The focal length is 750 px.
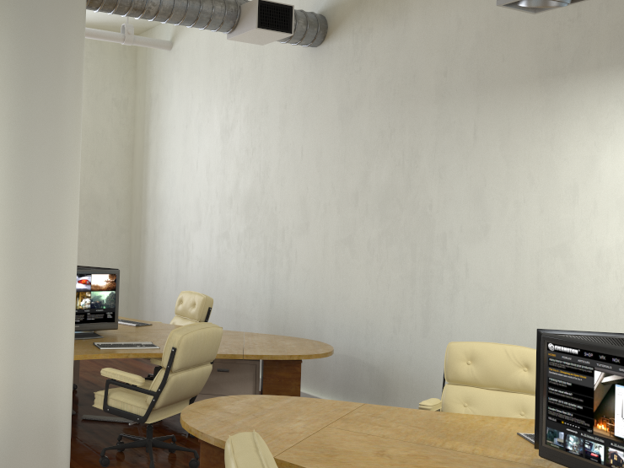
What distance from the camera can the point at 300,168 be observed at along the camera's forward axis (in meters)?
7.57

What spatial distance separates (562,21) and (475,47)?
68 centimetres

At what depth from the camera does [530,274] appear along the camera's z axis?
5.65 meters

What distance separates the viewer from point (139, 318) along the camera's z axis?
1020 cm

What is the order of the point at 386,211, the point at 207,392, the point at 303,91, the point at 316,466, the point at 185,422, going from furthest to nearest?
the point at 303,91
the point at 386,211
the point at 207,392
the point at 185,422
the point at 316,466

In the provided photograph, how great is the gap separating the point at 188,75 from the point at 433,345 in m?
4.82

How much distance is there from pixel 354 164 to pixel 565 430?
3.99 metres

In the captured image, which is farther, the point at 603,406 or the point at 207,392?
the point at 207,392

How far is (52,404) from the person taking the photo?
122 inches

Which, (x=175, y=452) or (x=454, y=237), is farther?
(x=454, y=237)

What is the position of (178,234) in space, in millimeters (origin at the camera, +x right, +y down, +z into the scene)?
(-1666, 6, 9416)

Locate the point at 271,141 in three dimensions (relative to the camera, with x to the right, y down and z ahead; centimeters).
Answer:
(-41, -97, 794)

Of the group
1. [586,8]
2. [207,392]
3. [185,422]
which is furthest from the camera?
[207,392]

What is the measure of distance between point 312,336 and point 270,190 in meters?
1.60

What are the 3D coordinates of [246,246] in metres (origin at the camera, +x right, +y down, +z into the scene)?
(-0.70, 0.14, 8.25)

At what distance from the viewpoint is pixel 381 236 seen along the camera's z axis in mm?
6718

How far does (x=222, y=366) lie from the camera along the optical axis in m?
5.96

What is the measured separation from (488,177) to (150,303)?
544 centimetres

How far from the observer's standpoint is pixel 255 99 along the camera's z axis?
8184 mm

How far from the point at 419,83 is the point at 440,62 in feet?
0.80

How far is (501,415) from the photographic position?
4909mm

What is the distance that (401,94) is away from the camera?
657cm

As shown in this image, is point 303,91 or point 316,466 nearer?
point 316,466
